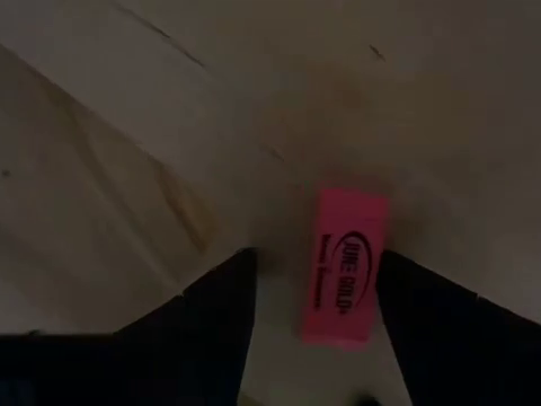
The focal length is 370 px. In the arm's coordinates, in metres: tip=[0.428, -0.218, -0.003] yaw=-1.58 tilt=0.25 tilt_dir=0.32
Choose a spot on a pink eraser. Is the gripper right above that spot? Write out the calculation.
Pink eraser: at (343, 266)
Going straight down, the gripper lands at: (324, 270)
Error right in the image ≈ 0.006 m
Error up in the image ≈ 0.002 m
Image right, in the arm's axes = (cos(yaw), sin(yaw)) = (cos(-1.58), sin(-1.58)) = (-0.009, -1.000)
Image up, in the arm's axes = (-sin(yaw), cos(yaw)) = (1.000, -0.009)
Move = error right · image right + error up · image up = 0.006 · (-0.009, -1.000) + 0.002 · (1.000, -0.009) = (0.002, -0.006) m
New position = tip + move = (0.428, -0.218) + (0.002, -0.006) = (0.430, -0.224) m
Distance to move = √(0.002² + (-0.006)²) = 0.006 m
Lined up (within 0.02 m)? 0.006 < 0.02, so yes
